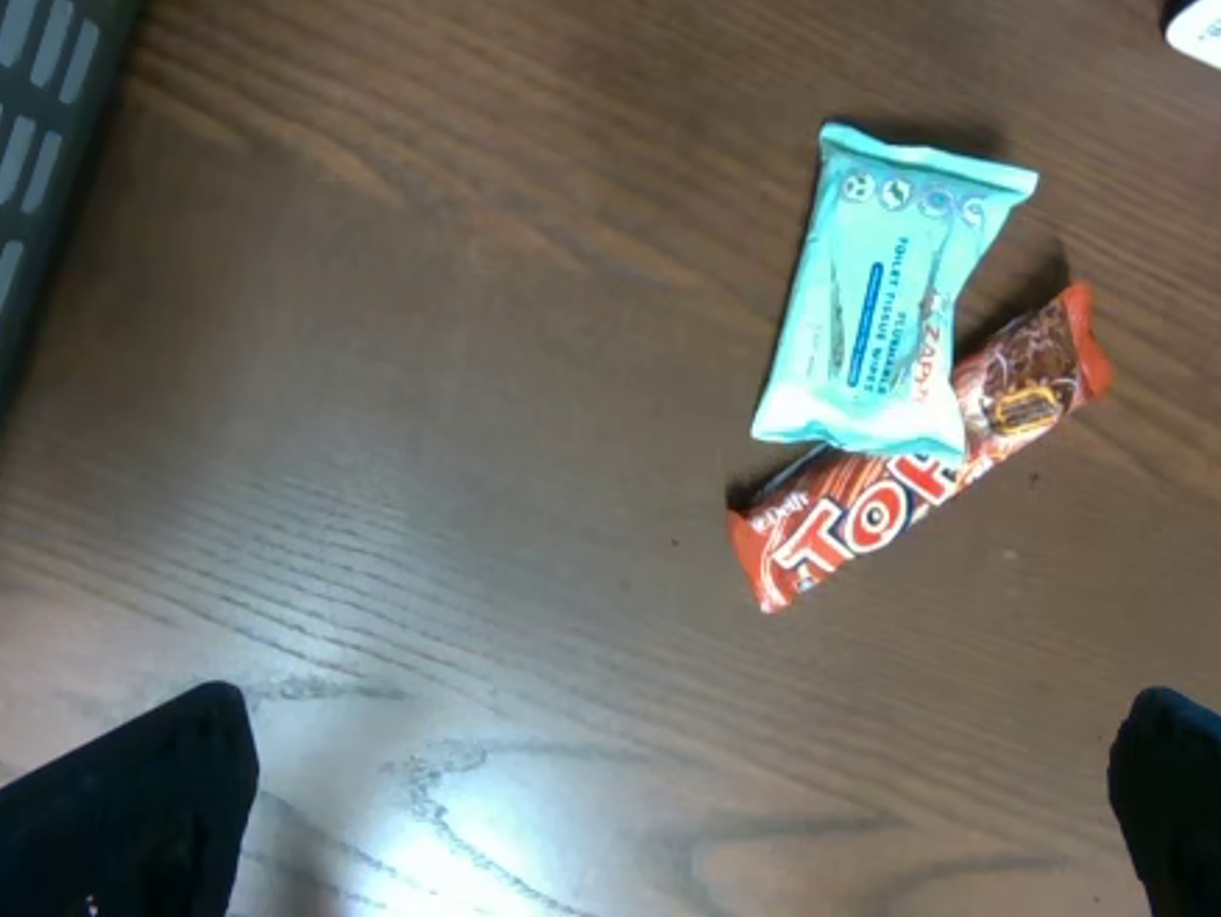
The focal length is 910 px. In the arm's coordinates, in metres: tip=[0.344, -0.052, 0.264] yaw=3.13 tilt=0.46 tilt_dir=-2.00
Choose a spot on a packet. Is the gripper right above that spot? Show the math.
Packet: pixel (915, 204)
Where the gripper would land: (539, 473)
Offset right in the picture ≈ 0.141 m
Offset up in the picture ≈ 0.108 m
Picture right, in the arm's axes = (cos(yaw), sin(yaw)) = (cos(3.13), sin(3.13)) = (-1.000, 0.012)
Picture up, in the arm's axes = (-sin(yaw), cos(yaw)) = (-0.012, -1.000)
Move = offset right * picture right + offset up * picture up = 0.141 * (-1.000, 0.012) + 0.108 * (-0.012, -1.000) = (-0.142, -0.106) m
New position = tip + move = (0.344, -0.052) + (-0.142, -0.106) = (0.202, -0.158) m
Length of the move = sqrt((-0.142)^2 + (-0.106)^2) = 0.177 m
Lined up (within 0.02 m)? 0.177 >= 0.02, so no
